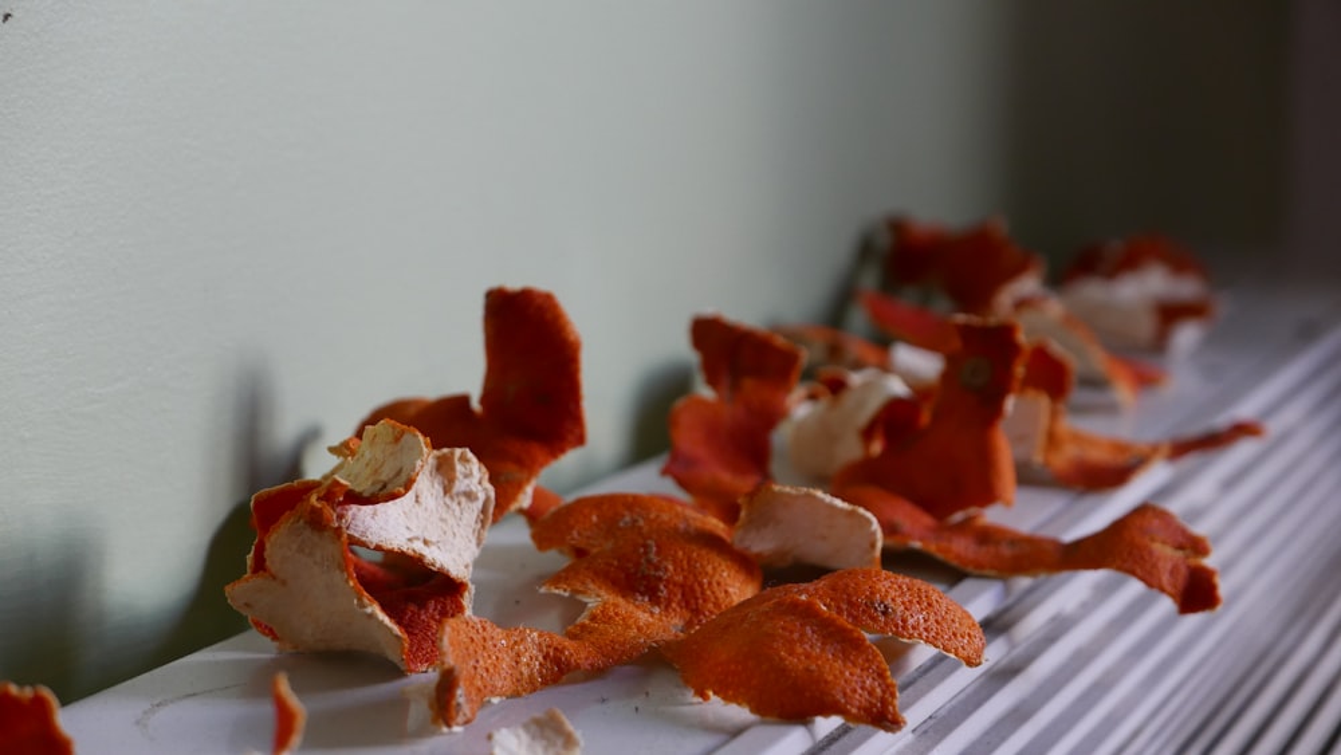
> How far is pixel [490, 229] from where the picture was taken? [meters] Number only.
0.437
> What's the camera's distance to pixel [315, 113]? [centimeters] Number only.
39.4
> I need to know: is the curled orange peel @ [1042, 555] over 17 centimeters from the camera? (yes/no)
yes
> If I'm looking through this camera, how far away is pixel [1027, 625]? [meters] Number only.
0.398
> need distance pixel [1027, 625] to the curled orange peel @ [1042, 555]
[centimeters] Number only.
1.4
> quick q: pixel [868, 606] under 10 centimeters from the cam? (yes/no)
no
